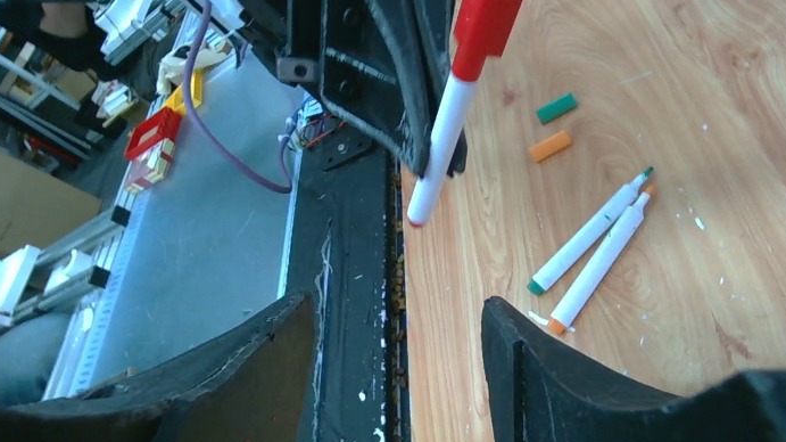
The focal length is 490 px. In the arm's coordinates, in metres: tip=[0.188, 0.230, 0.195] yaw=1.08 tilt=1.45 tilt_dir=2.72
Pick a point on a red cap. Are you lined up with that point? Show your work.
Red cap: pixel (493, 21)
Where the gripper would land if lowered straight down: (568, 419)
Gap right in the picture: about 0.052 m (as if seen from straight overhead; perspective puts the point's pixel left of the landing spot)
Gap up in the picture: about 0.058 m
Picture right, in the arm's axes = (cos(yaw), sin(yaw)) = (cos(1.08), sin(1.08)) = (0.471, 0.882)
Picture up, in the arm's axes = (-sin(yaw), cos(yaw)) = (-0.882, 0.471)
Move = gap right * picture right + gap up * picture up = 0.052 * (0.471, 0.882) + 0.058 * (-0.882, 0.471) = (-0.027, 0.073) m
New position = tip + move = (0.188, 0.230) + (-0.027, 0.073) = (0.161, 0.303) m
Length of the move = sqrt((-0.027)^2 + 0.073^2) = 0.078 m
Lined up (within 0.02 m)? 0.078 >= 0.02, so no
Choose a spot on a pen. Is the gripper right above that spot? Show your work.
Pen: pixel (579, 243)
Where the gripper would land if lowered straight down: (568, 419)
Gap right in the picture: about 0.029 m
Gap up in the picture: about 0.105 m
Picture right, in the arm's axes = (cos(yaw), sin(yaw)) = (cos(1.08), sin(1.08)) = (0.471, 0.882)
Picture up, in the arm's axes = (-sin(yaw), cos(yaw)) = (-0.882, 0.471)
Move = gap right * picture right + gap up * picture up = 0.029 * (0.471, 0.882) + 0.105 * (-0.882, 0.471) = (-0.079, 0.075) m
New position = tip + move = (0.188, 0.230) + (-0.079, 0.075) = (0.109, 0.305) m
Length of the move = sqrt((-0.079)^2 + 0.075^2) = 0.109 m
Lined up (within 0.02 m)? 0.109 >= 0.02, so no
